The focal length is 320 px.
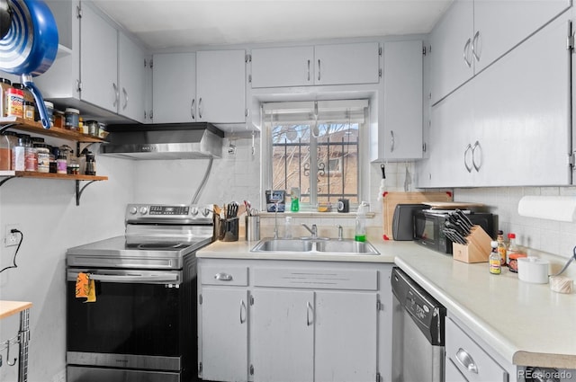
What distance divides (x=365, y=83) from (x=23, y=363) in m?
2.50

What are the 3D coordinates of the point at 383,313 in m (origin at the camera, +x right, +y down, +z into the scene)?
(0.57, 0.73, 1.91)

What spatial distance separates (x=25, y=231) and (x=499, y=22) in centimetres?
261

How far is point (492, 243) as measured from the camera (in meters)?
1.57

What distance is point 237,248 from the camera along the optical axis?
216cm

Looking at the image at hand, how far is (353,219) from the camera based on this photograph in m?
2.61

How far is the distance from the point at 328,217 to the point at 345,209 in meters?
0.15

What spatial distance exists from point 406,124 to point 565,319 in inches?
61.7

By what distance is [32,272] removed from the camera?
1.83 m

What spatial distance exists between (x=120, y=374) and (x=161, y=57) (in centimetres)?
222

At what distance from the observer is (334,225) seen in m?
2.61

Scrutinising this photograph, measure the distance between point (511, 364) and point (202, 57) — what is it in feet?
8.19

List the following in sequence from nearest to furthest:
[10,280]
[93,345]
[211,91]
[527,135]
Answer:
[527,135]
[10,280]
[93,345]
[211,91]

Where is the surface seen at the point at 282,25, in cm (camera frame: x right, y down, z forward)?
(-4, -113, 218)

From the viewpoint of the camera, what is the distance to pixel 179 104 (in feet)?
8.02

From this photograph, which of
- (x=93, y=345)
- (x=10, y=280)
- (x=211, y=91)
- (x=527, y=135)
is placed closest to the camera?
(x=527, y=135)

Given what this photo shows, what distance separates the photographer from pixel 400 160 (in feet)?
8.20

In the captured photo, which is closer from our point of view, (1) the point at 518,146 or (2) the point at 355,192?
(1) the point at 518,146

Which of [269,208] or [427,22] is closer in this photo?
[427,22]

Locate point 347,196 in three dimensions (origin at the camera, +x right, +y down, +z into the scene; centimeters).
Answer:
(52, 5, 276)

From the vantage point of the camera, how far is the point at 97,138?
2072 millimetres

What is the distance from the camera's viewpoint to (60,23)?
179 centimetres
